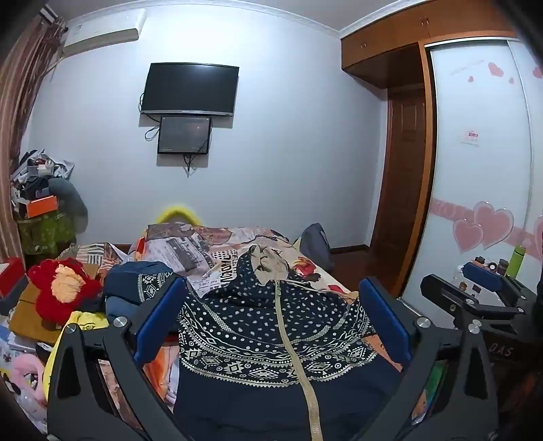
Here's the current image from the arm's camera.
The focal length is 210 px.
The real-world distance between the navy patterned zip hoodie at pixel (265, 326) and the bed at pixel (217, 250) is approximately 483 mm.
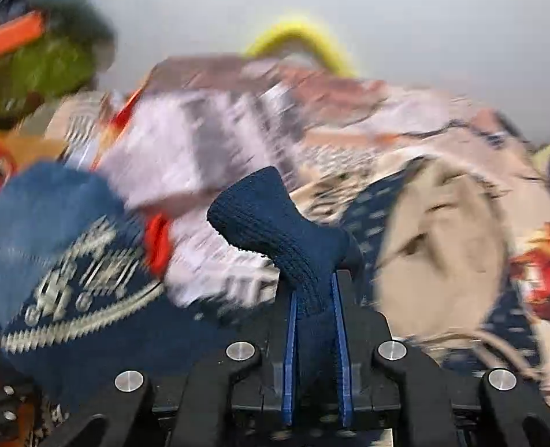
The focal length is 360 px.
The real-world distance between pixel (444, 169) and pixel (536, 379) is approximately 261 mm.
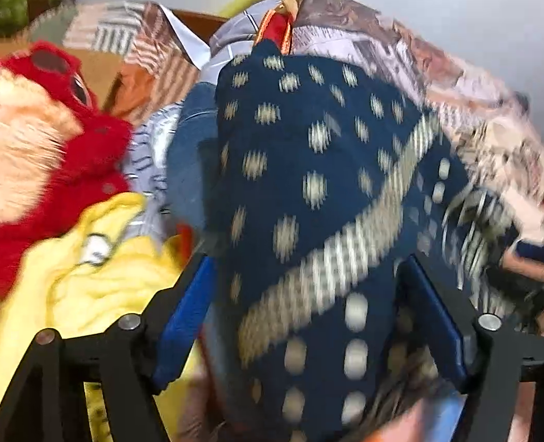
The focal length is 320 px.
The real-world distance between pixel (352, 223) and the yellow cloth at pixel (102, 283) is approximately 206 mm.
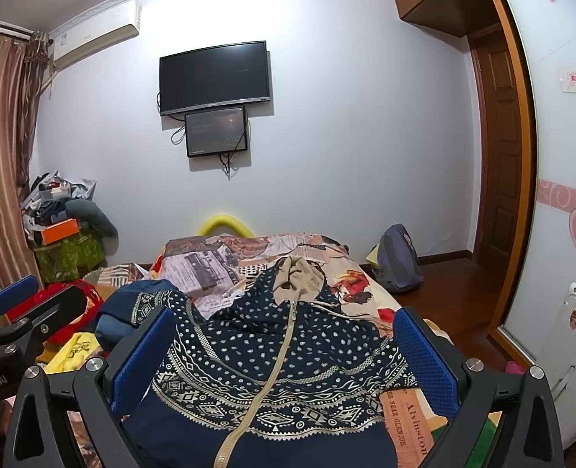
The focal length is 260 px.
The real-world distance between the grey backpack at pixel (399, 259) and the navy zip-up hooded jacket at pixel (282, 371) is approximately 1415 mm.
